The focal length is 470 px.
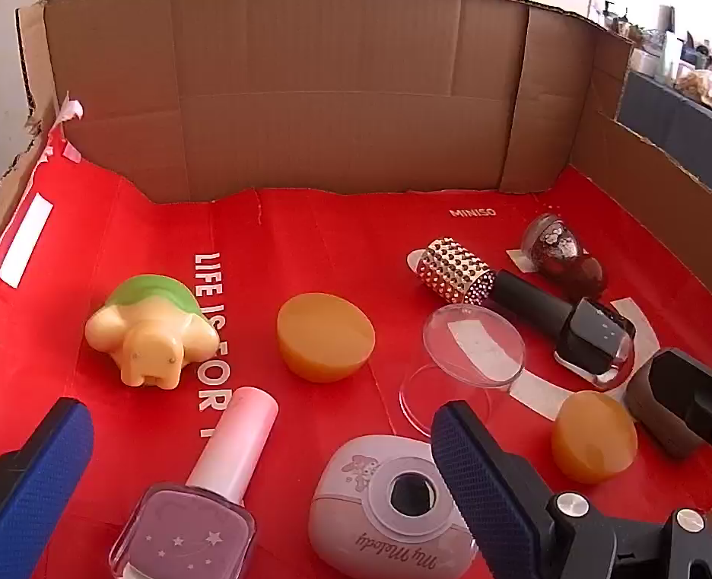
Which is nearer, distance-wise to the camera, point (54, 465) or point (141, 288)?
point (54, 465)

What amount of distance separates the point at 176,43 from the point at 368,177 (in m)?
0.143

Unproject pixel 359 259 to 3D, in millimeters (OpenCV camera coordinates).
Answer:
(2, -16, 241)

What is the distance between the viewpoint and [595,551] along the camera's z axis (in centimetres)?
6.2

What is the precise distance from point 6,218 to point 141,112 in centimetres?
10.9

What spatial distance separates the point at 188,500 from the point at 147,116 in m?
0.202

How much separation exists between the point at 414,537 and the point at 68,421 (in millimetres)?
91

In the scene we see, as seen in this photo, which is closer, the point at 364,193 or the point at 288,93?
the point at 288,93

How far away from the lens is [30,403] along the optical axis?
4.84 inches

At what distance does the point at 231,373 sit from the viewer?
0.574 ft

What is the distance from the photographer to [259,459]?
0.483 ft

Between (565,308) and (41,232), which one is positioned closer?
(41,232)

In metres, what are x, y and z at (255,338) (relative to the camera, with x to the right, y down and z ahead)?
(-0.041, 0.020, 0.190)

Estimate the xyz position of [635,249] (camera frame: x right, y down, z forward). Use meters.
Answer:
(0.188, -0.024, 0.272)

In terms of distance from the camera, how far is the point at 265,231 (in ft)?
0.797

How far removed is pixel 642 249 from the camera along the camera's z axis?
267 mm

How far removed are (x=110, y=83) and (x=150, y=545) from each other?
0.222 meters

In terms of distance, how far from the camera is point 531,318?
0.698 ft

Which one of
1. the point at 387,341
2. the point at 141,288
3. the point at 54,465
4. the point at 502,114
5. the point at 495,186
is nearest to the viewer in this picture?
the point at 54,465

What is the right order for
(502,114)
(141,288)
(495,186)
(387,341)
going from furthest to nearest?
(495,186)
(502,114)
(387,341)
(141,288)

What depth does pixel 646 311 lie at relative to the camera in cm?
24.5

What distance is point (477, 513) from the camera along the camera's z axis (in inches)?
3.49

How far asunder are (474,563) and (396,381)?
77 millimetres
